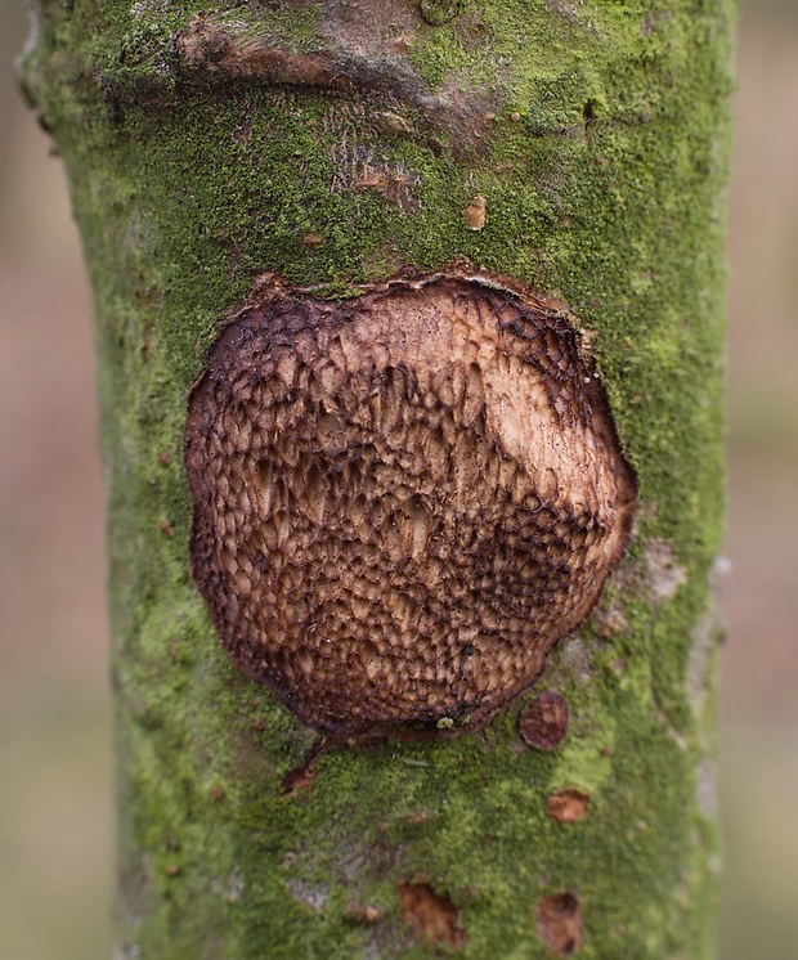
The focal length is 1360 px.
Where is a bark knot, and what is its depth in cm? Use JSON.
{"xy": [402, 498], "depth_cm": 13.0}
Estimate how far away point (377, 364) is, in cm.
12.8
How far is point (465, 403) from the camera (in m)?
0.129
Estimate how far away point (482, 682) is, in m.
0.138
